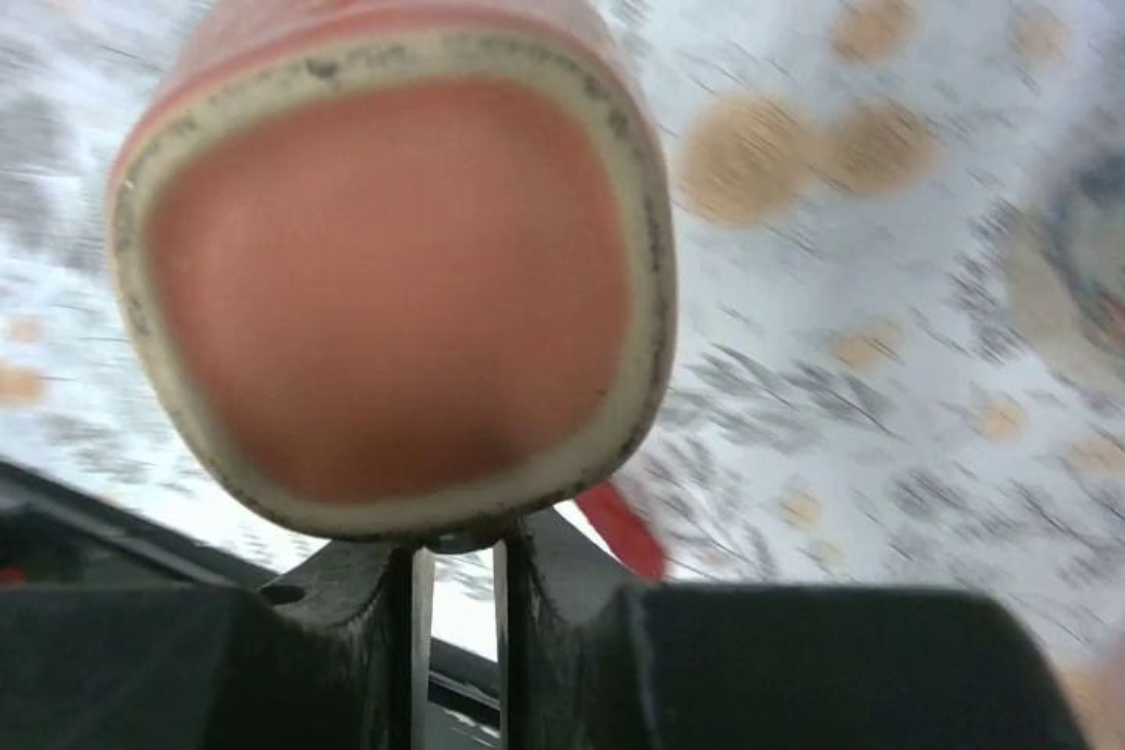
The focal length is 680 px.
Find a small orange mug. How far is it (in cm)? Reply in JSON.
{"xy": [386, 202], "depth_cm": 7.6}
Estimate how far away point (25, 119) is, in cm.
42.4
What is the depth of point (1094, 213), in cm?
20.4
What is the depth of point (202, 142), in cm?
7.2
